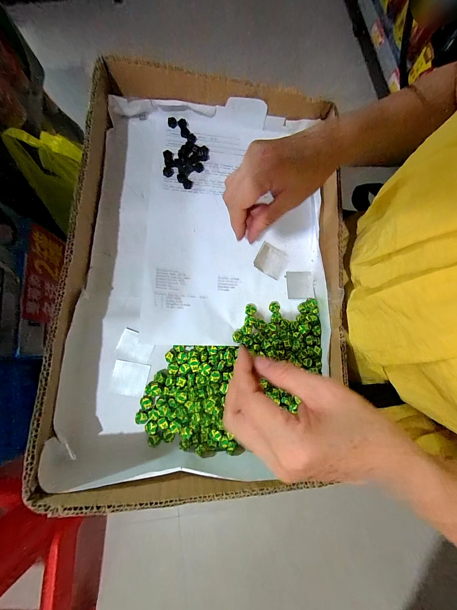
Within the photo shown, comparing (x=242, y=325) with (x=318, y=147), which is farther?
(x=242, y=325)

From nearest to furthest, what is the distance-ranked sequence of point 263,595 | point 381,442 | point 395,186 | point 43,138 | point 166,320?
point 381,442 < point 395,186 < point 166,320 < point 43,138 < point 263,595

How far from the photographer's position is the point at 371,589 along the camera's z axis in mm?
640

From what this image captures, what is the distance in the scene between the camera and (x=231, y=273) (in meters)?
0.303

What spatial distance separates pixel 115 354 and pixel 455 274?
28.6cm

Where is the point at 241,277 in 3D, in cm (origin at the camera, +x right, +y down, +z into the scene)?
(1.6, -3.5, 30.4)

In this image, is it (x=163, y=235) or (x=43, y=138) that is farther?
(x=43, y=138)

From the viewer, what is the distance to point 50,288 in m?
0.519

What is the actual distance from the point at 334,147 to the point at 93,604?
39.51 inches

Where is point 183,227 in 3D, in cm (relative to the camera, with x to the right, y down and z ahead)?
(-5.6, -9.5, 30.0)

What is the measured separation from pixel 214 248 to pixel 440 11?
104.0cm

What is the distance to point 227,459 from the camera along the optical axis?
0.244 meters

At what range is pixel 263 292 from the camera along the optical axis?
307 mm

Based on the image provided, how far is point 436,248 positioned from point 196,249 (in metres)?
0.227

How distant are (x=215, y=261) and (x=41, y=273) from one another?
1.374 ft

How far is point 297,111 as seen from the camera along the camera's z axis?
0.320 m

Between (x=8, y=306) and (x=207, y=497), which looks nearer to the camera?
(x=207, y=497)

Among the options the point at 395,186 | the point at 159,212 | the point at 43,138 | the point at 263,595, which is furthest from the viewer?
the point at 263,595

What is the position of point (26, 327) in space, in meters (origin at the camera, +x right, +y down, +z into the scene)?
(-0.383, 0.043, 0.460)

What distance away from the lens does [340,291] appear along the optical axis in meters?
0.263

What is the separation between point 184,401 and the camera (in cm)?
25.3

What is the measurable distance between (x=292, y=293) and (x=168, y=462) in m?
0.232

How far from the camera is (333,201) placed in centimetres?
29.2
